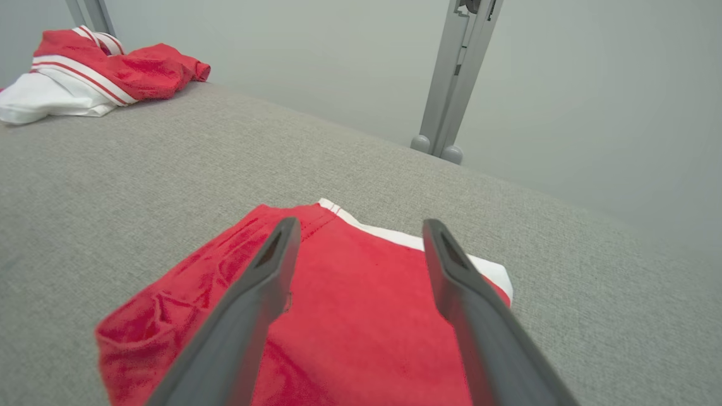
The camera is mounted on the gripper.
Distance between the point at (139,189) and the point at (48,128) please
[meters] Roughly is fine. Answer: 0.19
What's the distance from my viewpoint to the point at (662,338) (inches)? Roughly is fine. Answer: 8
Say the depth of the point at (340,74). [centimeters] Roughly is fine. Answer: 66
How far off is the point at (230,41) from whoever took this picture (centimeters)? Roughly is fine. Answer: 73
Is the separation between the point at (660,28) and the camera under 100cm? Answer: Yes.
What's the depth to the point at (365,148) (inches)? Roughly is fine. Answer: 14
